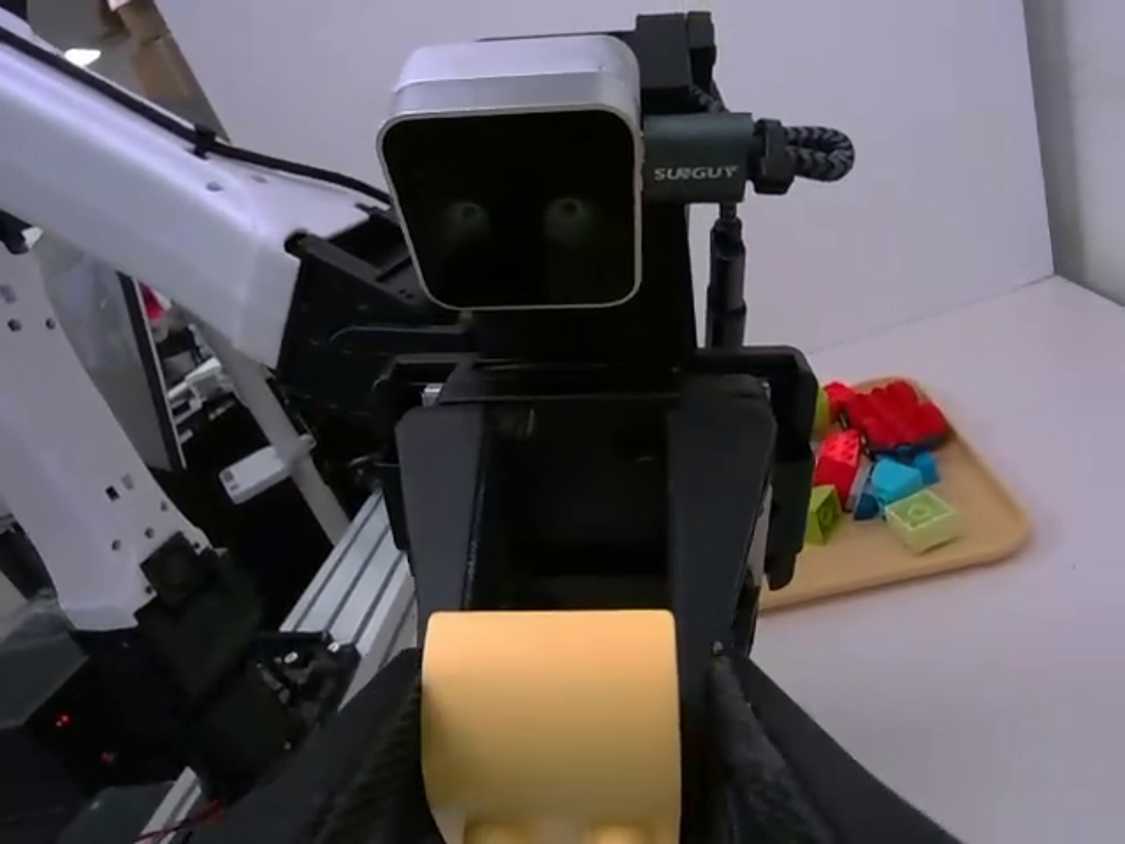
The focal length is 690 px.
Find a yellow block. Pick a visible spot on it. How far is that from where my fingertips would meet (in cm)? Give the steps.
Where the fingertips would meet: at (569, 682), depth: about 9.5 cm
Yellow block: at (549, 707), depth: about 8.2 cm
Ahead = object depth - fingertip depth = 8.2 - 9.5 = -1.3 cm
Right of the fingertips: about -0.3 cm
Down from the fingertips: about -0.2 cm
Distance = sqrt(ahead^2 + right^2 + down^2) = sqrt((-1.3)^2 + (-0.3)^2 + (-0.2)^2) = 1.3 cm
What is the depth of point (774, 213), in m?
0.706
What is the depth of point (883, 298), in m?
0.740
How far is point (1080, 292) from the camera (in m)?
0.669
